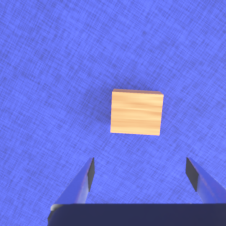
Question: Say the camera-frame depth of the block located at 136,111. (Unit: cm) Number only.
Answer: 23.6

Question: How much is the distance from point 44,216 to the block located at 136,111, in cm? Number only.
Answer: 21.7

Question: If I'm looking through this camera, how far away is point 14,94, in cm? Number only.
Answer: 27.2

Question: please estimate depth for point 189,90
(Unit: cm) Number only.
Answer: 25.3

